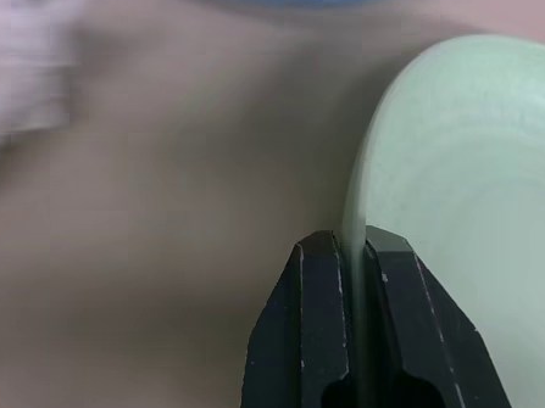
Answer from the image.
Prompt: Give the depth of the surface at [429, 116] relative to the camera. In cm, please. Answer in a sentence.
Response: The surface at [429, 116] appears at a camera distance of 13.7 centimetres.

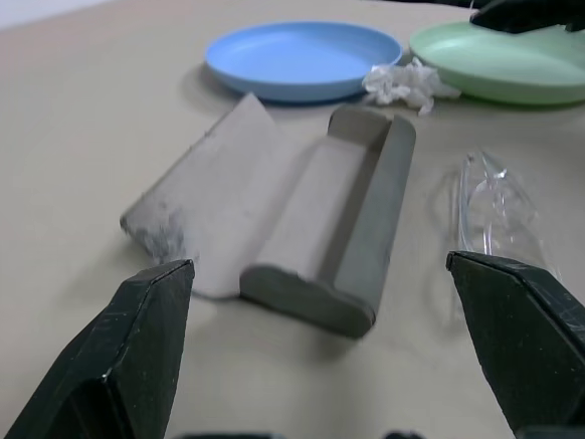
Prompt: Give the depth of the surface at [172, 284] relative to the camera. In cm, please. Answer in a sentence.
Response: The surface at [172, 284] appears at a camera distance of 8.7 centimetres.

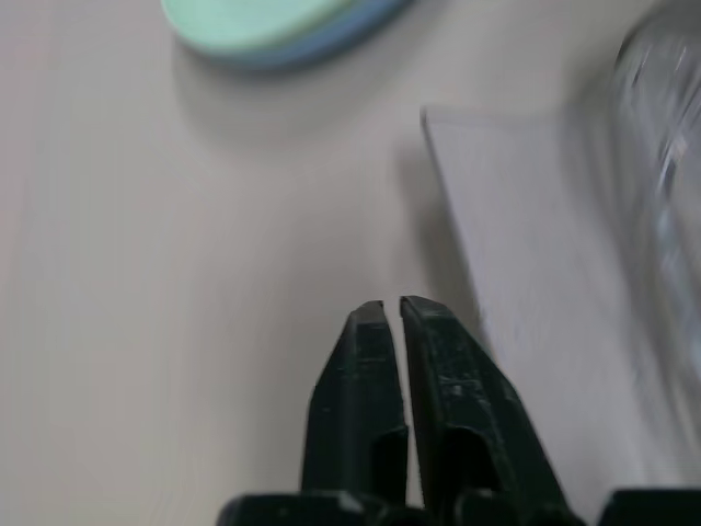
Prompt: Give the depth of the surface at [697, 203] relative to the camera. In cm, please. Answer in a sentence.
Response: The surface at [697, 203] appears at a camera distance of 11.9 centimetres.

